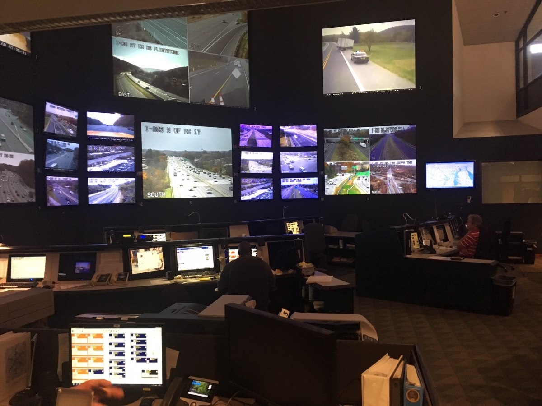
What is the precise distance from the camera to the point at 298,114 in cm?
928

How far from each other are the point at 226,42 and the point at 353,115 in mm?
3506

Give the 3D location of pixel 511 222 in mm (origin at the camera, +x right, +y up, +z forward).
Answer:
(5830, -466, 8891)

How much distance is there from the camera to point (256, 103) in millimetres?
8812

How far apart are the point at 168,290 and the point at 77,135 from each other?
4.12 m

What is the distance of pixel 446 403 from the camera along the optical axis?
116 inches

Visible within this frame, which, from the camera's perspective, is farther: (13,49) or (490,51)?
(490,51)

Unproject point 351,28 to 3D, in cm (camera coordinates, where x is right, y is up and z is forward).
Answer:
(199, 433, 909)

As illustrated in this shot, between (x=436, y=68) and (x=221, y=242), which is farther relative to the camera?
(x=436, y=68)

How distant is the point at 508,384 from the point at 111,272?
13.6 ft

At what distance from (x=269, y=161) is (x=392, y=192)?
10.2 feet

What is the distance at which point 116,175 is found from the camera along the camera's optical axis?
689cm

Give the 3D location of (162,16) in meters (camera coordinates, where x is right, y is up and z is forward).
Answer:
(-0.75, 1.29, 2.52)

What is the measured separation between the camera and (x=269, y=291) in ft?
14.5

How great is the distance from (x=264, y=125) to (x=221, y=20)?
2.50 meters

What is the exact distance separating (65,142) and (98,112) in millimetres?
896

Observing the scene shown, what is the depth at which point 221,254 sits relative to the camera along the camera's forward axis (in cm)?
482

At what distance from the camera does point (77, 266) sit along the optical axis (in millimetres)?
4227

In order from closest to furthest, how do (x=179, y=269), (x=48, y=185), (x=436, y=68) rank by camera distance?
(x=179, y=269) < (x=48, y=185) < (x=436, y=68)

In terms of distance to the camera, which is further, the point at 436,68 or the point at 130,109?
the point at 436,68

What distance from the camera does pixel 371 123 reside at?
29.7 feet

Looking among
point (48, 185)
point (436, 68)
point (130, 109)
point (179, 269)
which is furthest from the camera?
point (436, 68)

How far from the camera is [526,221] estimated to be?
8.95 m
